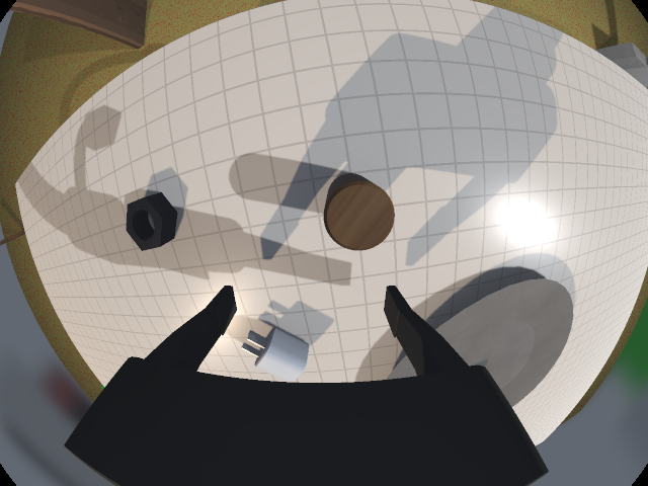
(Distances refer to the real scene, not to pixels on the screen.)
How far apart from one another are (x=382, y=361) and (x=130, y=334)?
0.29 m

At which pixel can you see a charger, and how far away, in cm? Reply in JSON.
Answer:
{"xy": [278, 353], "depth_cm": 16.5}

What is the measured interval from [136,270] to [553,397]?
2.277 feet

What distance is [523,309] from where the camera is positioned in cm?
17.1

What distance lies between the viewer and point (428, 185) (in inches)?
5.90

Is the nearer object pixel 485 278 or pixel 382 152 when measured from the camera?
pixel 382 152

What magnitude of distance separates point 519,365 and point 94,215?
0.51 m

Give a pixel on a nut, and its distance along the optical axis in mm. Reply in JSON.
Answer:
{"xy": [142, 223], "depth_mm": 158}

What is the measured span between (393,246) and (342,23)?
160 millimetres

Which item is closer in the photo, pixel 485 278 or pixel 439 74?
pixel 439 74

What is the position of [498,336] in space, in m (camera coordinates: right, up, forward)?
(0.175, -0.094, 0.188)

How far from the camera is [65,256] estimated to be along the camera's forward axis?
188mm

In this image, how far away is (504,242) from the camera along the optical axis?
0.16 m

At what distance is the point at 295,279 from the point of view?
0.582 feet

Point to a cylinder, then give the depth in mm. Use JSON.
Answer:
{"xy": [357, 213], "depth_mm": 99}

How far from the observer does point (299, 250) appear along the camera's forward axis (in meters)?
0.17

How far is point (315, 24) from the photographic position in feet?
0.38

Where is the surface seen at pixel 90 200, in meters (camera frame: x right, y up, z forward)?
(-0.234, 0.042, 0.162)

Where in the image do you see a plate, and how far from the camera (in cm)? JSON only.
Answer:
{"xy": [510, 335], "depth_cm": 18.8}

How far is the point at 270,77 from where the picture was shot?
5.12 inches
